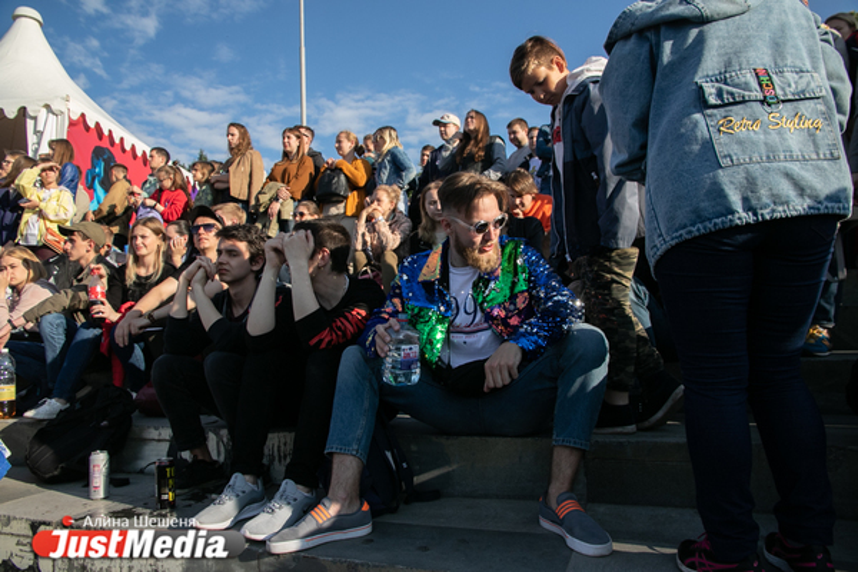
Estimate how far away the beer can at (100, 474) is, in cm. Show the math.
Edge pixels: (99, 450), (98, 499)
Physical size: about 27.4 cm
Size in pixels = sqrt((99 - 98)^2 + (499 - 450)^2) = 49 px
Focal length: about 550 px
Depth = focal length * physical size / size in pixels = 550 * 27.4 / 49 = 307.6 cm
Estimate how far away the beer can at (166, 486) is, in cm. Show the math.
Edge pixels: (165, 457), (166, 509)
Physical size: about 25.6 cm
Size in pixels = sqrt((166 - 165)^2 + (509 - 457)^2) = 52 px
Depth = focal length * physical size / size in pixels = 550 * 25.6 / 52 = 270.8 cm
